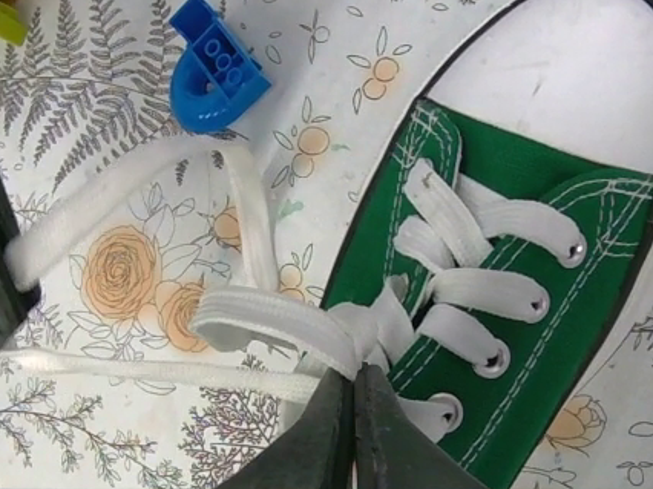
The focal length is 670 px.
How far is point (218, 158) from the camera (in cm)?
26.3
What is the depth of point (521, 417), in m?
0.169
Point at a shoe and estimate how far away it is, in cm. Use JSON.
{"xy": [521, 223], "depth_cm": 16.1}
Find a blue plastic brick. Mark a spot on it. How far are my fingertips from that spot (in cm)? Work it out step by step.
Where the fingertips would meet: at (355, 380), depth ≈ 14.9 cm
Blue plastic brick: at (219, 83), depth ≈ 24.5 cm
Forward = object depth - fingertip depth = 24.5 - 14.9 = 9.6 cm
Right of the fingertips ≈ -5.1 cm
Down from the fingertips ≈ -9.8 cm
Straight-line distance = sqrt(forward^2 + right^2 + down^2) = sqrt(9.6^2 + (-5.1)^2 + (-9.8)^2) = 14.6 cm
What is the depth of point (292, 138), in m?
0.252
